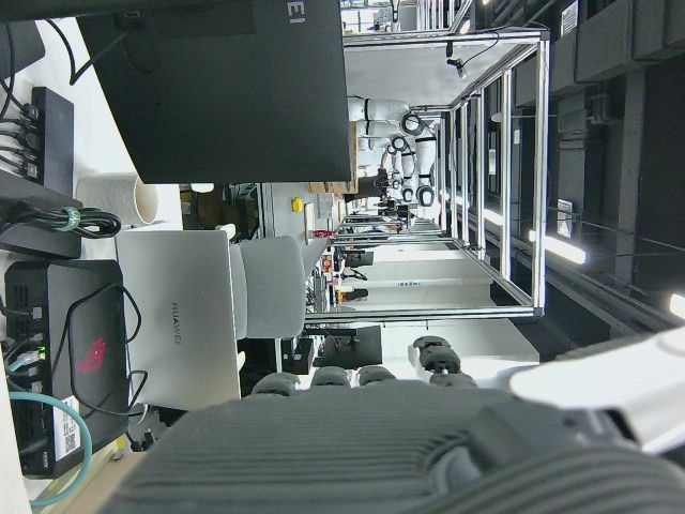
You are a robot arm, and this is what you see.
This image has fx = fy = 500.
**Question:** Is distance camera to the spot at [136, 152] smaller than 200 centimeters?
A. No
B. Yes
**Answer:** B.

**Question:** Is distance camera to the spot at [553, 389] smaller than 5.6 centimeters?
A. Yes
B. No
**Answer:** B.

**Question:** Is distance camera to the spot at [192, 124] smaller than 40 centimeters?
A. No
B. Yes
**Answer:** A.

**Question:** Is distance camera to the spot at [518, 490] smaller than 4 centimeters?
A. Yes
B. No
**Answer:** B.

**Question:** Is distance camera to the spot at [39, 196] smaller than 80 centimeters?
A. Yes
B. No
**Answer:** A.

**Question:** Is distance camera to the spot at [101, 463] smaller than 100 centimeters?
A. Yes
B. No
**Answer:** A.

